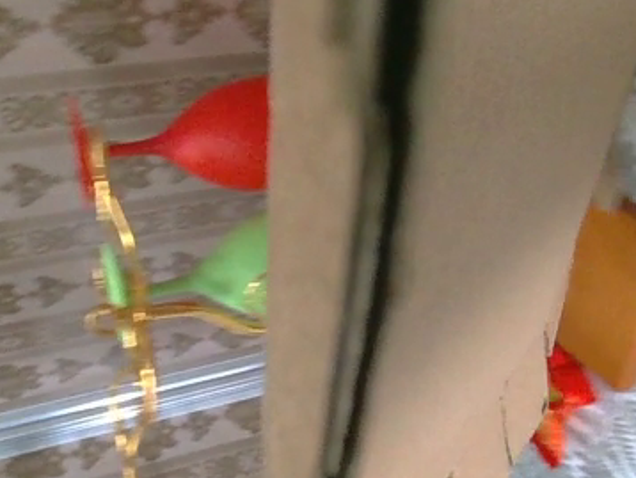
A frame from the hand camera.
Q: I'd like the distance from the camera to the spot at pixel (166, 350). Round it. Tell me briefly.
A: From where the picture was taken, the spot at pixel (166, 350) is about 82 centimeters away.
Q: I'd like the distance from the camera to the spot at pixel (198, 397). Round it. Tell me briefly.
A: From where the picture was taken, the spot at pixel (198, 397) is about 86 centimeters away.
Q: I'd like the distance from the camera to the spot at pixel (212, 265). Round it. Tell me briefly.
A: From where the picture was taken, the spot at pixel (212, 265) is about 47 centimeters away.
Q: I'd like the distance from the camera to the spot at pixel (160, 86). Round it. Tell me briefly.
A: From where the picture was taken, the spot at pixel (160, 86) is about 55 centimeters away.
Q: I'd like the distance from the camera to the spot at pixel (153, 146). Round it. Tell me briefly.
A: From where the picture was taken, the spot at pixel (153, 146) is about 47 centimeters away.
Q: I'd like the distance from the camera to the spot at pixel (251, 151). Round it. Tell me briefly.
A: From where the picture was taken, the spot at pixel (251, 151) is about 47 centimeters away.
